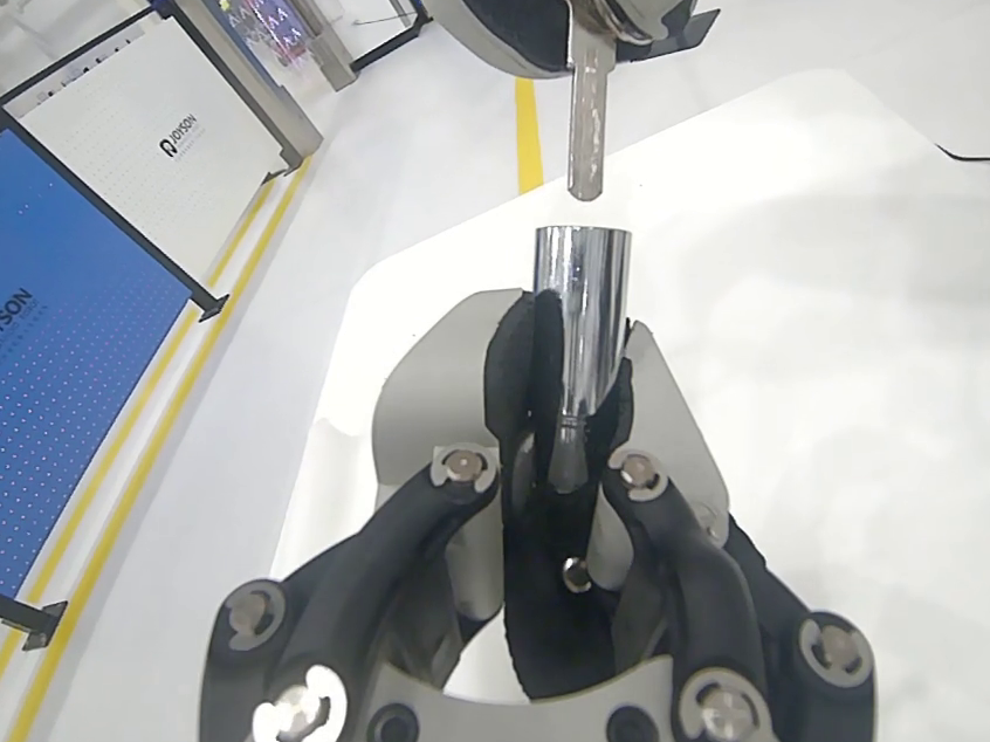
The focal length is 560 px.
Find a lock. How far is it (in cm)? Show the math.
Pixel: (583, 269)
Edges: (574, 415), (584, 225)
Size in the image = sqrt((584 - 574)**2 + (415 - 225)**2) = 190 px
Actual size ~ 3.9 cm
Distance = focal length * actual size / size in the image = 560 * 3.9 / 190 = 11.5 cm
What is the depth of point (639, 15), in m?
0.113
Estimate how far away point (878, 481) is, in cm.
29.1
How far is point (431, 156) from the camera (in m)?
2.711
